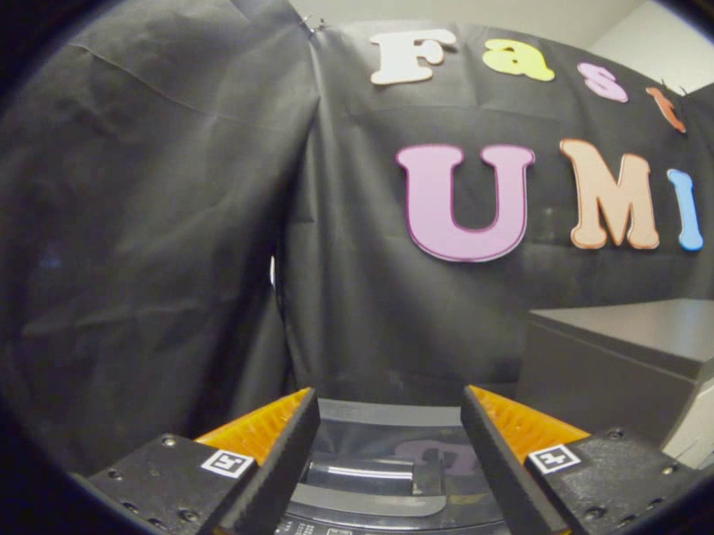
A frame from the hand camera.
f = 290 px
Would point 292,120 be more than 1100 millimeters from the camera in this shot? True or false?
false
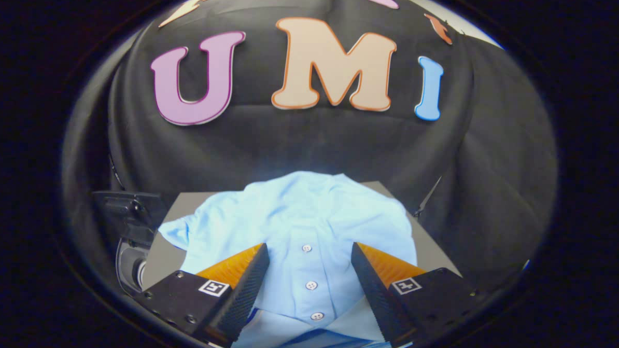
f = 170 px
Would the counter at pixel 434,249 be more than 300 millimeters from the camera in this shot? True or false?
false
